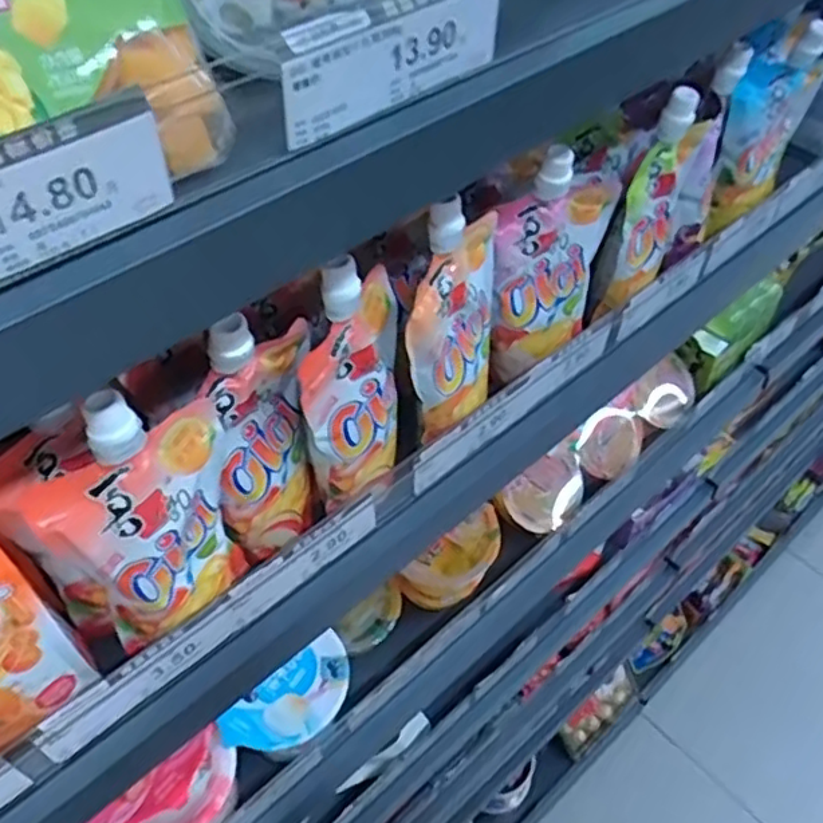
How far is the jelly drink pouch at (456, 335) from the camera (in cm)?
43.1
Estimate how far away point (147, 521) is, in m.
0.33
